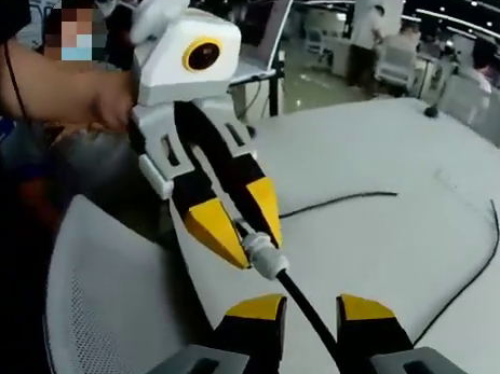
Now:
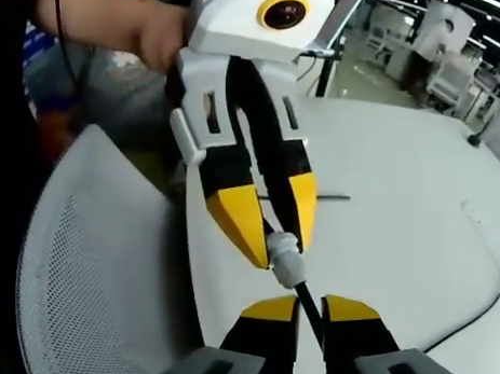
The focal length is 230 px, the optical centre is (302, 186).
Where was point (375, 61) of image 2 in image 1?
[319, 65]
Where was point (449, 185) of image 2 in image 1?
[417, 161]
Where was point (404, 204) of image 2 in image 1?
[378, 190]
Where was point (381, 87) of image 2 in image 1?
[332, 88]
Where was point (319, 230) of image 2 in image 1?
[306, 236]
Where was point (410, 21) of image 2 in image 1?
[343, 16]
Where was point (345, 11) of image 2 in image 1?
[276, 29]
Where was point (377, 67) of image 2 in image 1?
[322, 70]
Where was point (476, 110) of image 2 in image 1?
[429, 82]
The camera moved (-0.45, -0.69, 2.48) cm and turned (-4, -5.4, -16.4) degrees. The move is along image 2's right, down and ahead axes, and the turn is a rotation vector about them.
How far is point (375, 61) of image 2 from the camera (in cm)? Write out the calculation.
In image 1: (319, 65)
Lens distortion: too large to triangulate
Estimated depth ~ 389.8 cm
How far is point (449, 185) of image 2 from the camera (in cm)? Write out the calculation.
In image 1: (417, 161)
Lens distortion: too large to triangulate
Estimated depth ~ 50.9 cm
